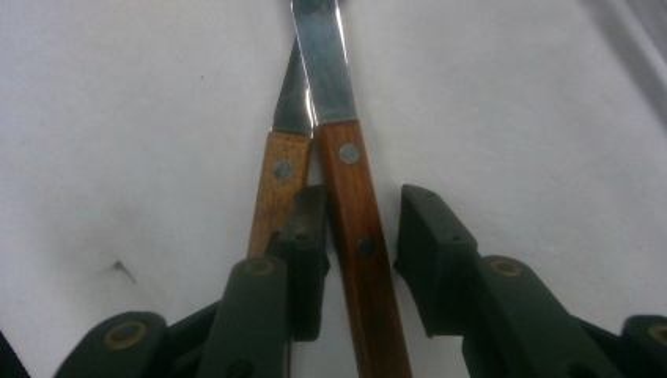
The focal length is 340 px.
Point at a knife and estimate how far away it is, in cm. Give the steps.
Location: (381, 352)
Edges: (328, 192), (372, 184)
Size in the image = sqrt((372 - 328)^2 + (192 - 184)^2) = 45 px
Actual size: about 1.3 cm
Depth = focal length * actual size / size in the image = 340 * 1.3 / 45 = 9.8 cm
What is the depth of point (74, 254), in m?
0.116
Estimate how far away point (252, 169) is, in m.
0.114
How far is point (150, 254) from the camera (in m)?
0.116
